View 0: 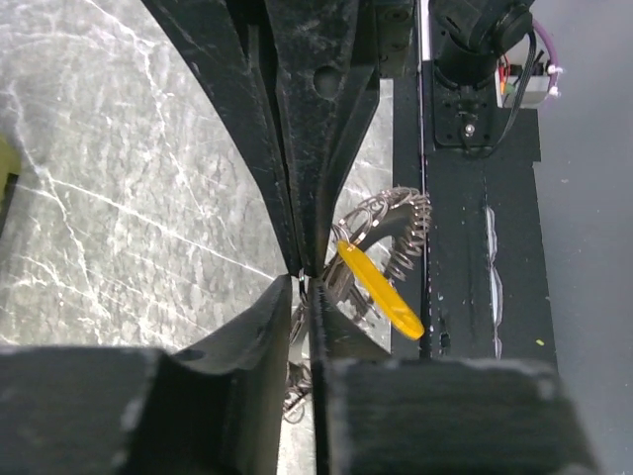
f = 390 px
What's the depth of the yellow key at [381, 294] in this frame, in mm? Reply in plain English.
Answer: 145mm from the camera.
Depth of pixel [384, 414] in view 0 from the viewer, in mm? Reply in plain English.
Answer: Roughly 31mm from the viewpoint.
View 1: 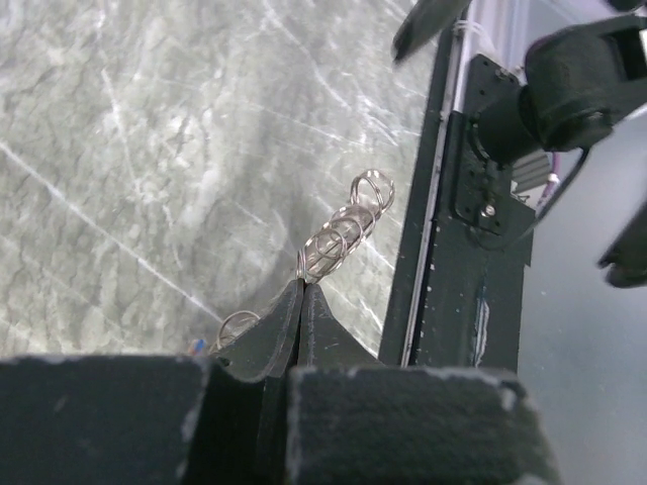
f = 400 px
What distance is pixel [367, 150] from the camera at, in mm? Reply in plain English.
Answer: It's roughly 359mm from the lens.
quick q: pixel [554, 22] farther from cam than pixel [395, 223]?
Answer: yes
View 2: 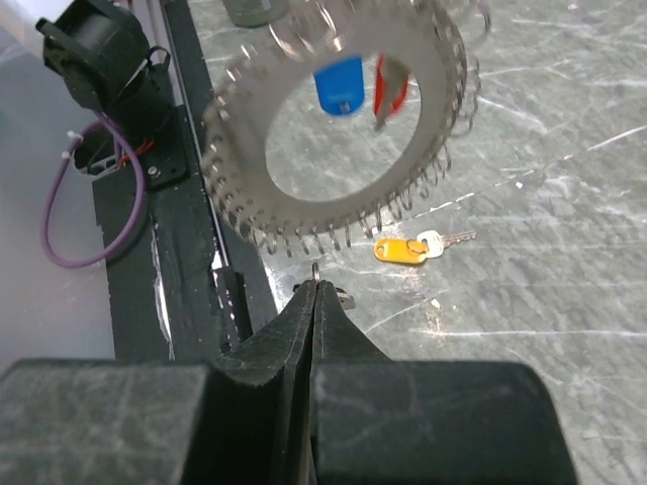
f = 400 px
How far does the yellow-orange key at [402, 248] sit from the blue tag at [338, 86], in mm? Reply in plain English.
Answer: Around 209mm.
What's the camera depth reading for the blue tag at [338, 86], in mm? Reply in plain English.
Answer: 177mm.
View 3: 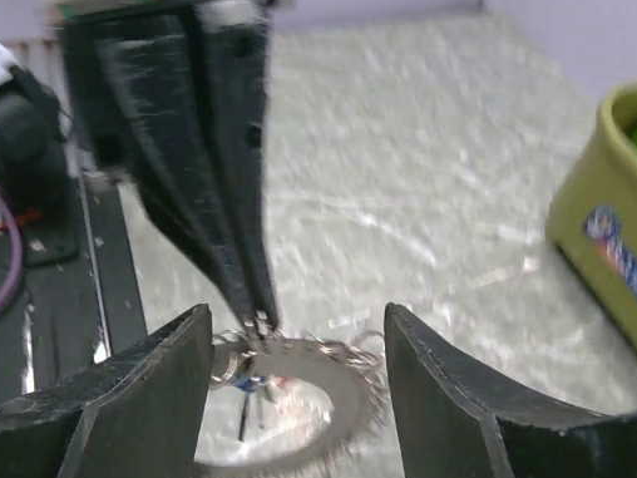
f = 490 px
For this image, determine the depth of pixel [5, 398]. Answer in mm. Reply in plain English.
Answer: 407mm, roughly.
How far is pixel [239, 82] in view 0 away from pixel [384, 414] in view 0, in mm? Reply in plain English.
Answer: Around 90mm, point to point.
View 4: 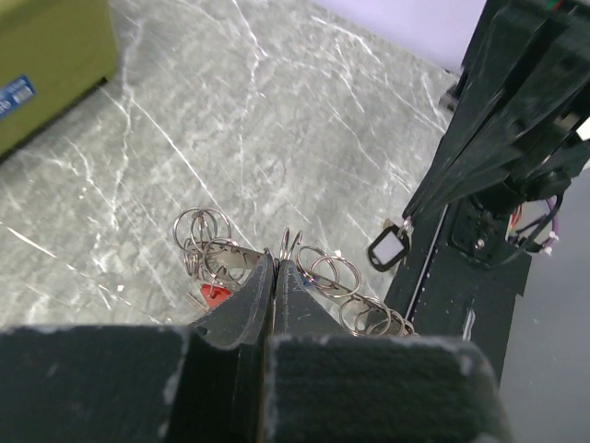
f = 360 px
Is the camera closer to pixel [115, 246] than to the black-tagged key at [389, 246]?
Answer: no
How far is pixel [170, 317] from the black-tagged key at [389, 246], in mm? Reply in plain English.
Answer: Roughly 244mm.
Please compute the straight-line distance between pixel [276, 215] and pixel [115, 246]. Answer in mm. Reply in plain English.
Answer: 184mm
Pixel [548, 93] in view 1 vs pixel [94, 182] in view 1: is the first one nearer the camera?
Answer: no
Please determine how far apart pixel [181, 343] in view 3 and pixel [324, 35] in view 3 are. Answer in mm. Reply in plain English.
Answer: Somewhere around 772mm.
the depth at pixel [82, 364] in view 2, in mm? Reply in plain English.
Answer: Close to 34mm.
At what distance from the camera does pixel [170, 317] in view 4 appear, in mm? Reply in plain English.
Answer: The depth is 370mm.
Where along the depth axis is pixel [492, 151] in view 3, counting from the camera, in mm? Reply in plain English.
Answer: Close to 673mm.
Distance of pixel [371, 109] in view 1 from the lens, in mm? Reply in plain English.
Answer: The camera is 370mm from pixel [371, 109] in view 1.
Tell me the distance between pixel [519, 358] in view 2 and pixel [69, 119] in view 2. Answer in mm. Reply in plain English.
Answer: Straight line: 594mm.
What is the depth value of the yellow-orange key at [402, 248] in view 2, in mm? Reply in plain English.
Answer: About 361mm.
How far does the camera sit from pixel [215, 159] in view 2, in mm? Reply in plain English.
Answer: Looks like 173mm.
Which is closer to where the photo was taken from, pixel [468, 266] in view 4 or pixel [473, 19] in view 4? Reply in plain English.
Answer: Pixel [468, 266] in view 4 is in front.
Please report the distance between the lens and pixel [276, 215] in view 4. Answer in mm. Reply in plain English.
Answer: Around 445mm.
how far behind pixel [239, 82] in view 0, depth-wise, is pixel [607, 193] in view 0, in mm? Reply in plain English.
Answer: I'd say 301mm.
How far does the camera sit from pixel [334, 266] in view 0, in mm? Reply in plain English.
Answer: The depth is 162mm.
